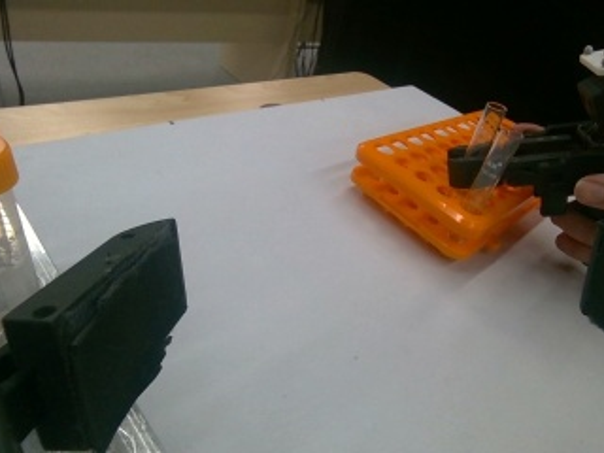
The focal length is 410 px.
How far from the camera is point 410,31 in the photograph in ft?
4.291

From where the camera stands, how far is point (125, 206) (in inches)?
11.85

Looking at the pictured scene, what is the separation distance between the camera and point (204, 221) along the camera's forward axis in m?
0.305

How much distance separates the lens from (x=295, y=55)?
184.9 centimetres

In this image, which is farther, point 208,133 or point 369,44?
point 369,44

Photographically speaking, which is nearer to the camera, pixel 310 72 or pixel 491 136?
pixel 491 136

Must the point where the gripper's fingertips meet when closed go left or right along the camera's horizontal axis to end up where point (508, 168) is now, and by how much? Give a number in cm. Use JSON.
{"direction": "right", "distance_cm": 12.7}

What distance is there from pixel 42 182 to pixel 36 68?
6.430ft

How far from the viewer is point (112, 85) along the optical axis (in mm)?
1897

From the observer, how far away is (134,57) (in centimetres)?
218.3

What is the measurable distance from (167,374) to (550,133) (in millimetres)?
314

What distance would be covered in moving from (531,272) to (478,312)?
0.276ft

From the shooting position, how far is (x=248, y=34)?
67.81 inches

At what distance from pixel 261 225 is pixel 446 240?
0.142 meters

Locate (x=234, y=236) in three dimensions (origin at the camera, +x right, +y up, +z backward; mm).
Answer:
(-47, -7, -298)

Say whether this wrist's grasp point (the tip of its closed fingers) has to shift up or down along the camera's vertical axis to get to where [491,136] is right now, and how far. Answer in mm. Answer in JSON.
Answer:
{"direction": "up", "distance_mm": 68}

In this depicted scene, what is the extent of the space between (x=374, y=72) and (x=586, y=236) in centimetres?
130.0

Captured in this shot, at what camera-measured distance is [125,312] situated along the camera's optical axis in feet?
0.236

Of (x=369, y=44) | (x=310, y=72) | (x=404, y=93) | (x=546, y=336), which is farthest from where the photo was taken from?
(x=310, y=72)

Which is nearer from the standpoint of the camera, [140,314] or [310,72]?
[140,314]

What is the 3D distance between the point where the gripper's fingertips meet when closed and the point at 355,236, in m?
0.215

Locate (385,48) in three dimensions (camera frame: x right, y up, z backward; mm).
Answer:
(296, 626, -1413)

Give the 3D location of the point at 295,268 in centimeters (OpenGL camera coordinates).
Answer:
(-0.4, -2.9, -28.5)

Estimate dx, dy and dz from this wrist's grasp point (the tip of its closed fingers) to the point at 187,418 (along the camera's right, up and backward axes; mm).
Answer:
(-73, -88, -88)

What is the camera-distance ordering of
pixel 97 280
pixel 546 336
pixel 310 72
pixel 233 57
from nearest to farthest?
pixel 97 280, pixel 546 336, pixel 310 72, pixel 233 57

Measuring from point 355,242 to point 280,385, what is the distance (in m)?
0.135

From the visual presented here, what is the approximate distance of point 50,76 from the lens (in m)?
1.856
